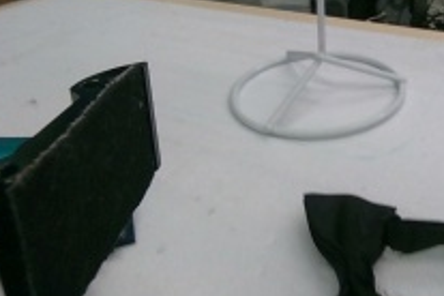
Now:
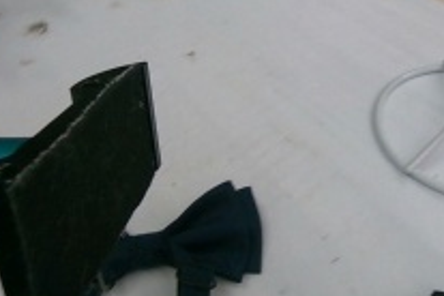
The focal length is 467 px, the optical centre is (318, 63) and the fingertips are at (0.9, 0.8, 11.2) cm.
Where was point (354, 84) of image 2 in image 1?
[208, 87]
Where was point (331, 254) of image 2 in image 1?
[206, 208]
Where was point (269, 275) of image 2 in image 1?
[144, 242]
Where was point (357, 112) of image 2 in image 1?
[214, 105]
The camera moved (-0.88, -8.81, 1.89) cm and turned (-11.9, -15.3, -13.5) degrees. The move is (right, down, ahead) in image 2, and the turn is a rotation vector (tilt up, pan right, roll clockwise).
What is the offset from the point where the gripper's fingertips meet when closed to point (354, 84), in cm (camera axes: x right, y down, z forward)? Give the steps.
Same point in image 1: (208, 87)
Lens distortion: small
Without the rotation = (208, 87) rotated by (11.9, 15.3, 13.5) degrees = (342, -21)
Shift in y = -21 - 84 = -105 px
Pixels from centre = -21 - 63 = -84 px
Depth = (focal length × move down - pixels from centre × move ahead) / shift = (467 × (-8.81) - (-84) × 1.89) / (-105) = (-4114.27 - (-158.76)) / (-105) = -3955.51 / (-105) = 37.7 cm
Right of the camera = (x - centre x) × depth / focal length = (354 - 318) × 37.7 / 467 = 2.9 cm
Down from the camera = (y - centre y) × depth / focal length = (84 - 63) × 37.7 / 467 = 1.7 cm
From the fingertips = (right, down, depth) - fingertips = (2.9, 1.7, 37.7) - (0.9, 0.8, 11.2) = (2.0, 0.9, 26.5) cm
Between the fingers? no
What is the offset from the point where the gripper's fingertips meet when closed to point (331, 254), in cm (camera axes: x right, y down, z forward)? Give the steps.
Same point in image 1: (206, 208)
Lens distortion: small
Without the rotation = (206, 208) rotated by (11.9, 15.3, 13.5) degrees = (316, 90)
Shift in y = 90 - 254 = -164 px
Pixels from centre = 90 - 63 = 27 px
Depth = (focal length × move down - pixels from centre × move ahead) / shift = (467 × (-8.81) - 27 × 1.89) / (-164) = (-4114.27 - 51.03) / (-164) = -4165.3 / (-164) = 25.4 cm
Right of the camera = (x - centre x) × depth / focal length = (331 - 318) × 25.4 / 467 = 0.7 cm
Down from the camera = (y - centre y) × depth / focal length = (254 - 63) × 25.4 / 467 = 10.4 cm
From the fingertips = (right, down, depth) - fingertips = (0.7, 10.4, 25.4) - (0.9, 0.8, 11.2) = (-0.2, 9.6, 14.2) cm
Between the fingers? no
